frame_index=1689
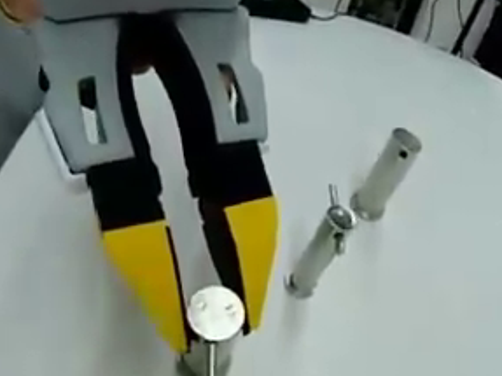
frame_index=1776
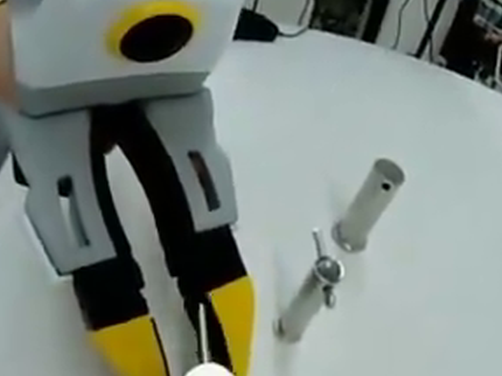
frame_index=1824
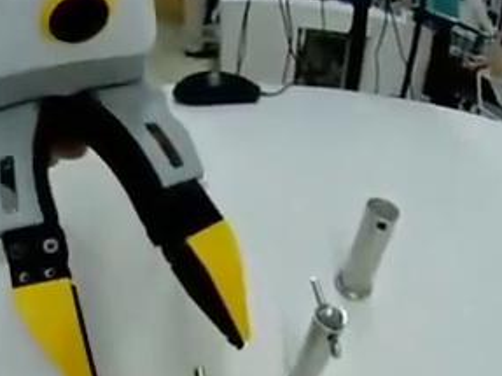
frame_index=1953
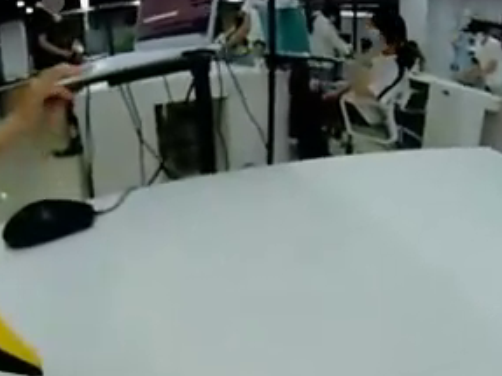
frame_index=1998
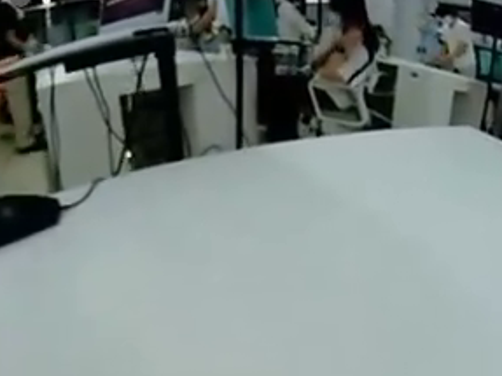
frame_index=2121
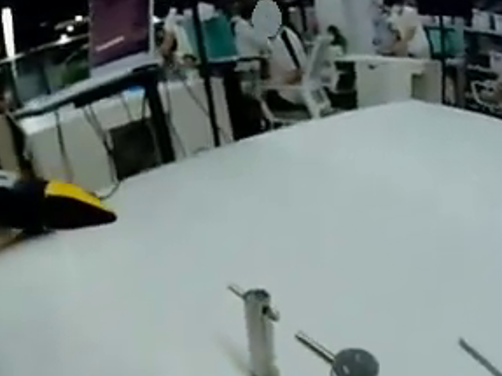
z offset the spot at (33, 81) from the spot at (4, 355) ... 159.8 inches
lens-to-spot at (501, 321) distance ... 8.3 inches
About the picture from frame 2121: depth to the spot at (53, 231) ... 17.0 inches
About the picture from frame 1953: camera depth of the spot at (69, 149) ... 127.1 inches
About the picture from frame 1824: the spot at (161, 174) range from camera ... 5.7 inches
